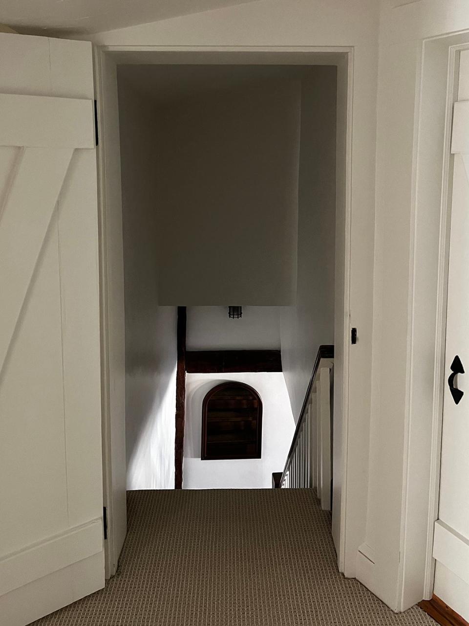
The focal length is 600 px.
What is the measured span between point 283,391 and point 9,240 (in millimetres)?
5492

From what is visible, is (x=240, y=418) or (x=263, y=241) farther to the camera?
(x=240, y=418)

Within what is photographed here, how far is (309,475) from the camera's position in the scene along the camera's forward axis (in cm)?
355

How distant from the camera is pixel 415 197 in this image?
2094 mm

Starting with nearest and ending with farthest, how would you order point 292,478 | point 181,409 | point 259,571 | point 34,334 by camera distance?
point 34,334 → point 259,571 → point 292,478 → point 181,409

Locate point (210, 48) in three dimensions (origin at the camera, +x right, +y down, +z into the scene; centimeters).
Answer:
(-9, -98, 223)

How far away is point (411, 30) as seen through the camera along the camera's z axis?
2.03 metres

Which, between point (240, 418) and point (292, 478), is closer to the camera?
point (292, 478)

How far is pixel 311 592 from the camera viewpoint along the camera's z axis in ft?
7.93

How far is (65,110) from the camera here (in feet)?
6.87

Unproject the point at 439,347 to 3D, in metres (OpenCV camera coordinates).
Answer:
(0.75, 0.13, 2.19)

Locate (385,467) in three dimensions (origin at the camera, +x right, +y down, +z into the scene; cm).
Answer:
(59, 60, 233)

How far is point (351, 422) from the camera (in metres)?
2.42

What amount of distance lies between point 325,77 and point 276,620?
9.39 feet

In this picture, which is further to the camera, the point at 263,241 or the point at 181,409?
the point at 181,409

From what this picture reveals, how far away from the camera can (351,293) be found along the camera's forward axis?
2355mm

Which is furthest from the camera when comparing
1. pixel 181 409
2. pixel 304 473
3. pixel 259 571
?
pixel 181 409

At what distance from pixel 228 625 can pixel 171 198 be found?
340cm

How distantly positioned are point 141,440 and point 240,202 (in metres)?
2.03

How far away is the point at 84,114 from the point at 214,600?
191 cm

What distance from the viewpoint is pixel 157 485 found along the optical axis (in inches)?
206

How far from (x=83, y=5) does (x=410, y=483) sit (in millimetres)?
2007

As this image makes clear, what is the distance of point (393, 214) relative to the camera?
2.19 m
